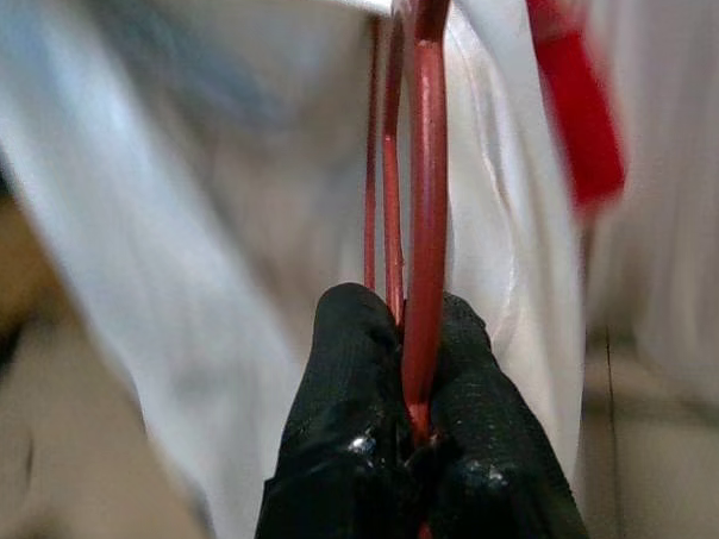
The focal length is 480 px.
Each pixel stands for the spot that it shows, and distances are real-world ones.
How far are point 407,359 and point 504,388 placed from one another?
1.3cm

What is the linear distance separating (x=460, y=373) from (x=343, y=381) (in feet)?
0.053

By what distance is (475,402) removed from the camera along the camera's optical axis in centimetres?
6.2

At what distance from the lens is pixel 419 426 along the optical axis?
0.207 ft

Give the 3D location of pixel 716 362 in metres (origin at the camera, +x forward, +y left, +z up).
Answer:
(0.828, -0.608, -0.158)

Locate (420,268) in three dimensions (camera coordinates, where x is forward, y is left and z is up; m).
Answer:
(0.060, -0.007, 0.000)

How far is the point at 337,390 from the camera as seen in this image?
6.2cm

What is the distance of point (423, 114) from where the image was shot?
5.6cm

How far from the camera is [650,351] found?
90.8 centimetres

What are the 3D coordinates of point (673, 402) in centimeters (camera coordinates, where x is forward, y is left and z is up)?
(90.7, -58.5, -24.9)

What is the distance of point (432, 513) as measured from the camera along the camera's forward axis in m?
0.060

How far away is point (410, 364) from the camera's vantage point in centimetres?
6.5

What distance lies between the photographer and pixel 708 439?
862 mm

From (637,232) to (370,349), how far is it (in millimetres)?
863

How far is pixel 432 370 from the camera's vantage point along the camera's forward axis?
6.5cm

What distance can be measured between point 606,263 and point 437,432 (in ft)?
3.021

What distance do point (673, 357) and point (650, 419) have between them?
0.124 metres
